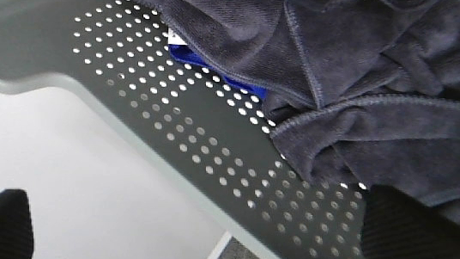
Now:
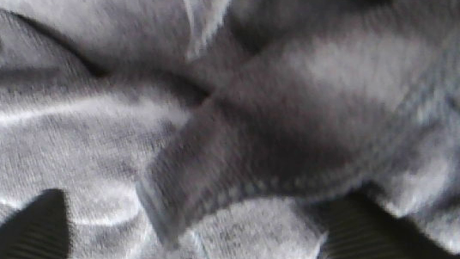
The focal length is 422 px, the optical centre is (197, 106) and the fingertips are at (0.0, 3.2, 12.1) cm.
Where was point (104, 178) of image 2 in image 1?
[247, 4]
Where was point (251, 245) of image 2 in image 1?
[338, 50]
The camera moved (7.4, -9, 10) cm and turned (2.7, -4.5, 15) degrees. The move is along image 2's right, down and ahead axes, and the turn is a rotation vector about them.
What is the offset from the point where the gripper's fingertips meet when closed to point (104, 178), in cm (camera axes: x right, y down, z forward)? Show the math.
Match in image 1: (247, 4)
Lens distortion: small
With the camera's turn undone = (247, 4) rotated by (-2.7, 4.5, -15) degrees = (254, 10)
Parallax in y = 10 - 178 = -168 px
Pixels from centre = 10 - 106 = -96 px
Depth = (focal length * move down - pixels from centre * move ahead) / parallax = (422 * (-9) - (-96) * 10) / (-168) = (-3798 - (-960)) / (-168) = -2838 / (-168) = 16.9 cm
Right of the camera = (x - centre x) * depth / focal length = (104 - 197) * 16.9 / 422 = -3.7 cm
Down from the camera = (y - centre y) * depth / focal length = (178 - 106) * 16.9 / 422 = 2.9 cm
Offset = (right, down, depth) - fingertips = (-3.7, 2.9, 16.9) - (0.0, 3.2, 12.1) = (-3.7, -0.3, 4.8) cm
Is that point where the fingertips would close? no
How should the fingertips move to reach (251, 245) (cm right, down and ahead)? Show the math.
Match in image 1: (338, 50)
Lens distortion: small
With the camera's turn undone = (338, 50) rotated by (-2.7, 4.5, -15) degrees = (357, 29)
Parallax in y = 29 - 245 = -216 px
Pixels from centre = 29 - 106 = -77 px
Depth = (focal length * move down - pixels from centre * move ahead) / parallax = (422 * (-9) - (-77) * 10) / (-216) = (-3798 - (-770)) / (-216) = -3028 / (-216) = 14.0 cm
Right of the camera = (x - centre x) * depth / focal length = (251 - 197) * 14.0 / 422 = 1.8 cm
Down from the camera = (y - centre y) * depth / focal length = (245 - 106) * 14.0 / 422 = 4.6 cm
Offset = (right, down, depth) - fingertips = (1.8, 4.6, 14.0) - (0.0, 3.2, 12.1) = (1.8, 1.4, 1.9) cm
Is that point where the fingertips would close? no
